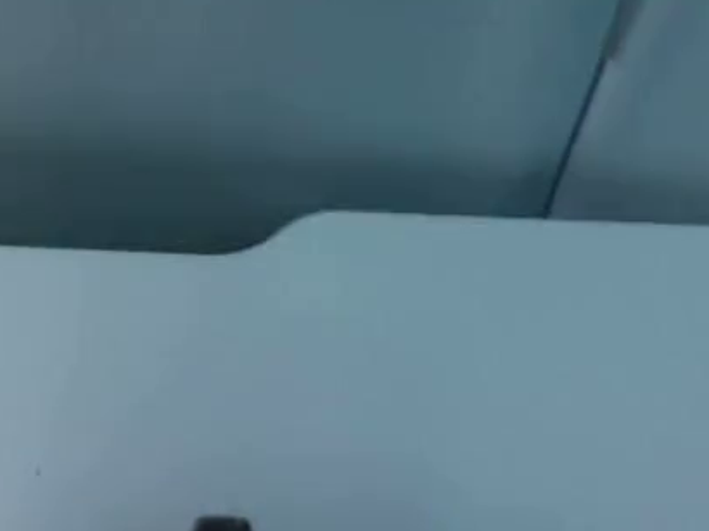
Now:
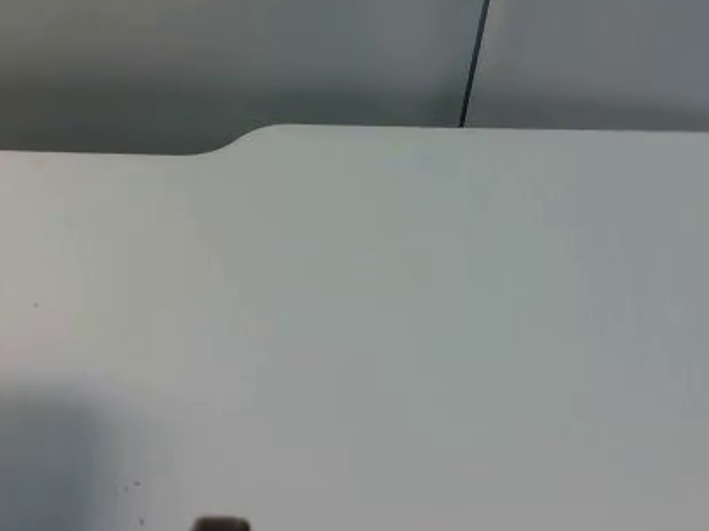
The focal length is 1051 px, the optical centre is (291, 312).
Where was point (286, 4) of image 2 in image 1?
[340, 77]
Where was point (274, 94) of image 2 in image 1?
[320, 166]
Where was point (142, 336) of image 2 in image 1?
[158, 523]
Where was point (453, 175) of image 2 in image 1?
[542, 288]
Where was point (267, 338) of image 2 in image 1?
[311, 529]
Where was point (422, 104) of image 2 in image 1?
[503, 180]
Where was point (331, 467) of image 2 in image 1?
out of view
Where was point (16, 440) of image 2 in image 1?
out of view
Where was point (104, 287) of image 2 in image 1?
[112, 450]
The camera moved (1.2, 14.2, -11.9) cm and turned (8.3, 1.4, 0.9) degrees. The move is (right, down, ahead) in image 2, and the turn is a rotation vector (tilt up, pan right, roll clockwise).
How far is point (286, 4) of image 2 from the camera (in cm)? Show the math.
Match in image 1: (340, 77)
Lens distortion: small
With the camera's turn undone = (340, 77) rotated by (-8.3, -1.4, -0.9) degrees = (311, 233)
Shift in y = 233 - 4 = 229 px
Pixels from centre = 233 - 312 = -79 px
Depth = (focal length · move down - pixels from centre · move ahead) / shift = (1051 · 14.2 - (-79) · (-11.9)) / 229 = (14924.2 - 940.1) / 229 = 13984.1 / 229 = 61.1 cm
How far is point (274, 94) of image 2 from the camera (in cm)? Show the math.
Match in image 1: (320, 166)
Lens distortion: small
With the camera's turn undone = (320, 166) rotated by (-8.3, -1.4, -0.9) degrees = (293, 319)
Shift in y = 319 - 94 = 225 px
Pixels from centre = 319 - 312 = 7 px
Depth = (focal length · move down - pixels from centre · move ahead) / shift = (1051 · 14.2 - 7 · (-11.9)) / 225 = (14924.2 - (-83.3)) / 225 = 15007.5 / 225 = 66.7 cm
